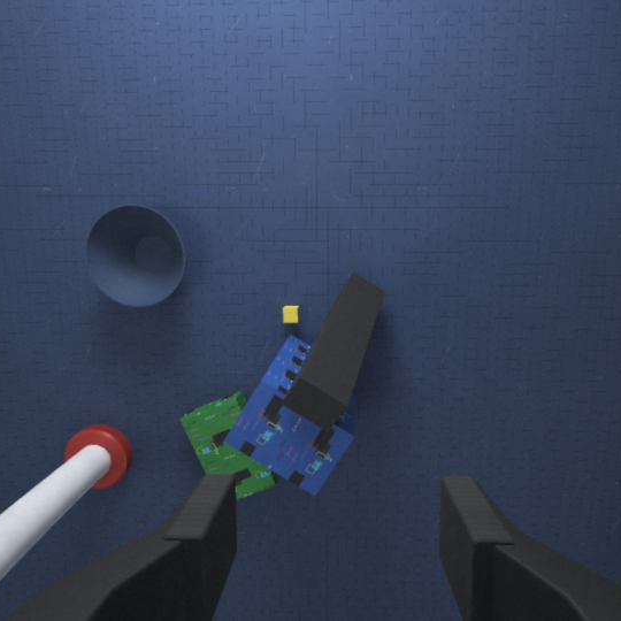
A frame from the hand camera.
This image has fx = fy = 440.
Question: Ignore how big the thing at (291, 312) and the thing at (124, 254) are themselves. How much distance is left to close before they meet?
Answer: 13.1 centimetres

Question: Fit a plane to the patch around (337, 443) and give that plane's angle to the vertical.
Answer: 90 degrees

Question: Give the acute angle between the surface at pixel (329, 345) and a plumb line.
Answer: 22 degrees

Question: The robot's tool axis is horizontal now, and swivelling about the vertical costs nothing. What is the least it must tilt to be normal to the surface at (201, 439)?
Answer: 90 degrees

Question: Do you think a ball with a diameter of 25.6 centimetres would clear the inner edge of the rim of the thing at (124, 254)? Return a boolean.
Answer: false

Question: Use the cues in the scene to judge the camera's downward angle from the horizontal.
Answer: 79 degrees

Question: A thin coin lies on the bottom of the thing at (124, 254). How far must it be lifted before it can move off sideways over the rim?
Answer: 5.3 centimetres

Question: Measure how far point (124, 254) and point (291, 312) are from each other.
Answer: 23.2 centimetres

